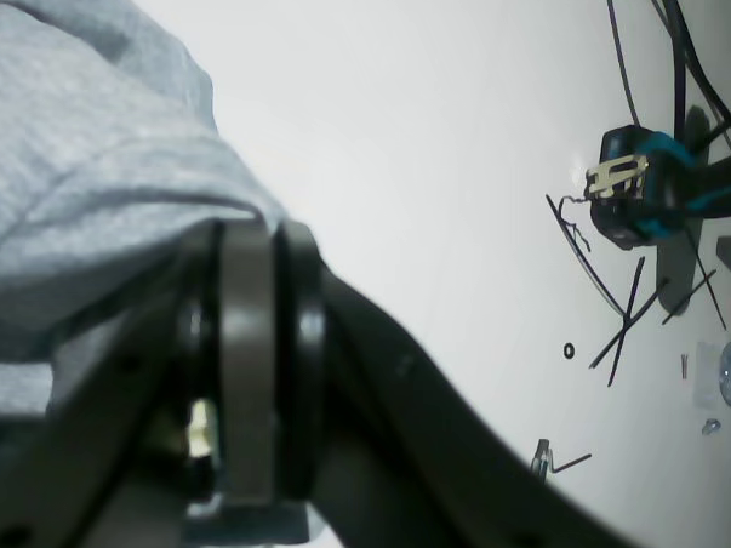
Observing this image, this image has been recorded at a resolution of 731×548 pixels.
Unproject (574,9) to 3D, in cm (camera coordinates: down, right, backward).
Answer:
(-18.5, 14.2, -50.0)

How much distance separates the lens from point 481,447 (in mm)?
72

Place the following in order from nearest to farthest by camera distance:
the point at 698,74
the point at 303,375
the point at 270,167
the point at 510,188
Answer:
the point at 303,375
the point at 270,167
the point at 510,188
the point at 698,74

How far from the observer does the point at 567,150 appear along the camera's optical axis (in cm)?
49.0

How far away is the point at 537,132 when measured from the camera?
0.47 m

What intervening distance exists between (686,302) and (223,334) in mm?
585

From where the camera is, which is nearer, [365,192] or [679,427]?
[365,192]

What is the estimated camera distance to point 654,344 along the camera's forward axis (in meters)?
0.56

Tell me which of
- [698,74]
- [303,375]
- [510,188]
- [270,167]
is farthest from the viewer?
[698,74]

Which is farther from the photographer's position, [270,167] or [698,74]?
[698,74]

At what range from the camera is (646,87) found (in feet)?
1.86

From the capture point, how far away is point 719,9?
661 millimetres

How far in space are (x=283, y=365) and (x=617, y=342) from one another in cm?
47.7

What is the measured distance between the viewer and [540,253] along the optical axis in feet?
1.52

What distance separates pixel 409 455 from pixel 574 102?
470 mm

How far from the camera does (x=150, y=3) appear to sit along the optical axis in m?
0.27

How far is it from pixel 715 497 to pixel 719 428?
2.42 inches

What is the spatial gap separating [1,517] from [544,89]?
18.42 inches

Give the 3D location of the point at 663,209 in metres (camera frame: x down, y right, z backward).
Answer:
(-0.043, 0.196, -0.485)

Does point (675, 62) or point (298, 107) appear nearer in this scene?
point (298, 107)

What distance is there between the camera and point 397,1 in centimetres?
37.7

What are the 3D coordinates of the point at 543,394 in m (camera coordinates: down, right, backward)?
(0.080, 0.115, -0.463)

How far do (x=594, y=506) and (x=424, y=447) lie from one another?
48.2cm
